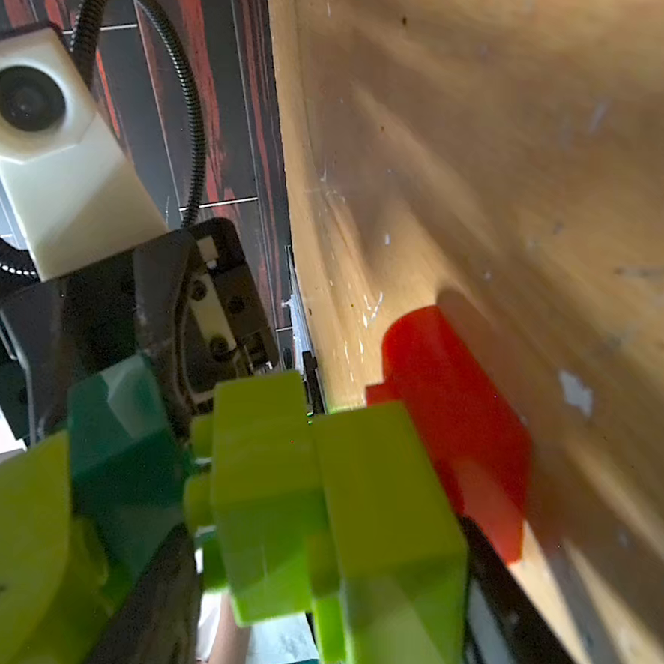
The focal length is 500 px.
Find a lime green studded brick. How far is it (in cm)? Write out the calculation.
Location: (399, 538)
Edge pixels: (336, 557), (463, 538)
Apparent size = √((463 - 336)² + (557 - 538)²) = 128 px
True size ≈ 1.9 cm
Distance from the camera = focal length · true size / apparent size = 500 · 1.9 / 128 = 7.4 cm
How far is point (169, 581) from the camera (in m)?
0.082
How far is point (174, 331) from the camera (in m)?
0.138
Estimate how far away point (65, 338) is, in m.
0.155
